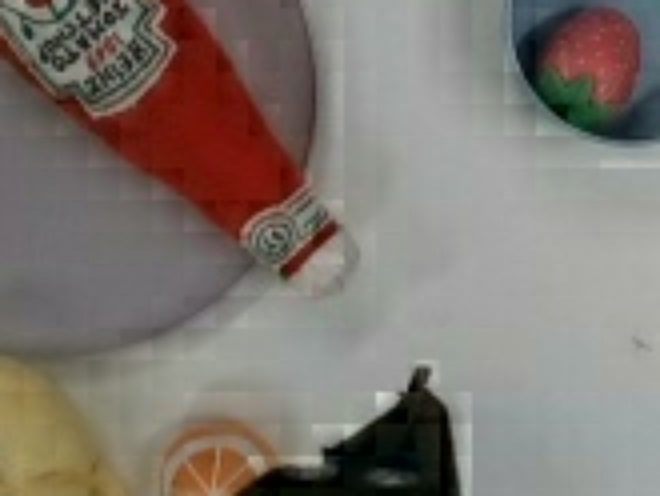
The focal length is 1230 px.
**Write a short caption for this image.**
Ketchup bottle and toy strawberry on a pale surface

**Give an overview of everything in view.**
A red Heinz tomato ketchup bottle lies across a greyish-purple round plate at the upper left, and a strawberry with a green top sits in a blue container at the upper right. Along the bottom are a pale yellow object, an orange slice-like item and a black object that partly covers it. Everything is set against a plain, pale surface.

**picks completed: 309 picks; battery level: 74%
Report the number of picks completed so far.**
309 picks have been completed.

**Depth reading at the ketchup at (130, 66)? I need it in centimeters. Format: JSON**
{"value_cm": 50.7}

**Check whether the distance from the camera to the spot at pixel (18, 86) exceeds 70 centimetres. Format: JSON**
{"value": false}

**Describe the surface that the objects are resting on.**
A plain, pale grey-white surface

